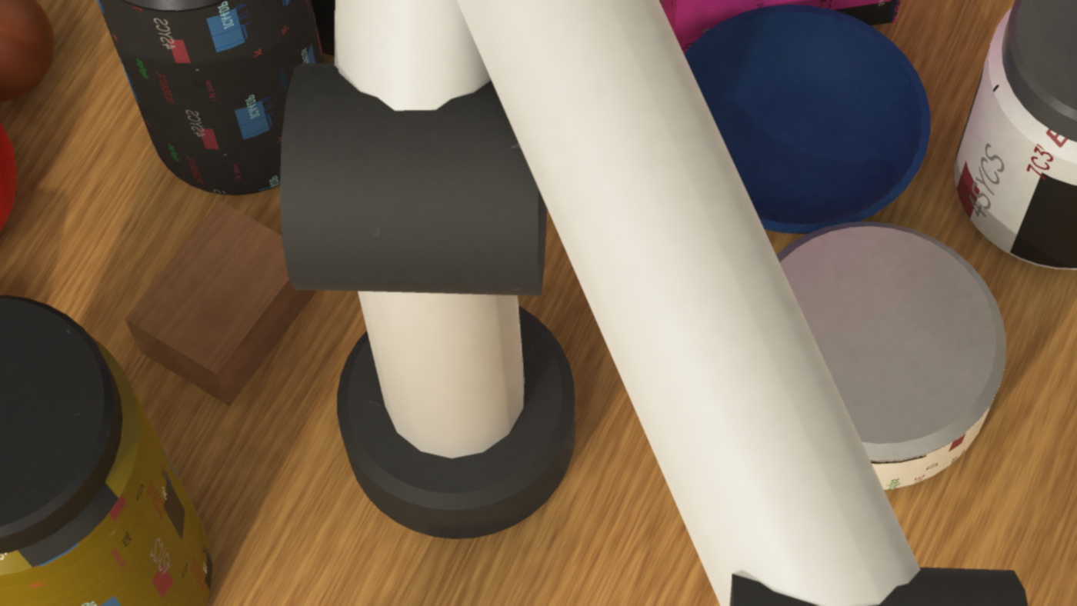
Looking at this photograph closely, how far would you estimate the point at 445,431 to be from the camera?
1.991 feet

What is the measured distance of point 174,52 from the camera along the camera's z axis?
0.624 metres

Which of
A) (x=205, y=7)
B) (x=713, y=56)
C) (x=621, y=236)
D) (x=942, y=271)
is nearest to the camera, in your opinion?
(x=621, y=236)

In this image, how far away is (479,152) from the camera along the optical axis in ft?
1.591

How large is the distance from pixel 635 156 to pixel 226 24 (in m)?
0.209

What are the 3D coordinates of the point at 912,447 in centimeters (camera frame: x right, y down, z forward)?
(11.7, 4.5, 62.6)

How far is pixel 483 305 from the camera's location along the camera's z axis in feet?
1.779

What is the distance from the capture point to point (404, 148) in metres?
0.486

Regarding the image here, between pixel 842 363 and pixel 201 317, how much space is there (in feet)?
0.686

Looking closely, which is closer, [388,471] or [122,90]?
[388,471]

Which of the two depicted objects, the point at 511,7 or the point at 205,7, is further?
the point at 205,7

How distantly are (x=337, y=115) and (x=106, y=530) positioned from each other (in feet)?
0.437

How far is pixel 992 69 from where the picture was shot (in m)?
0.637

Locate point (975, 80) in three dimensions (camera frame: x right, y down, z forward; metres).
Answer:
(0.157, -0.080, 0.724)

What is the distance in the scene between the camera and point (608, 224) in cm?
45.1

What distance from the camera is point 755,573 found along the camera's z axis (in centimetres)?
43.5

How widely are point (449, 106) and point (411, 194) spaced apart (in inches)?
0.95

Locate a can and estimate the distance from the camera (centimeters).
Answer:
(901, 341), 64.0 centimeters
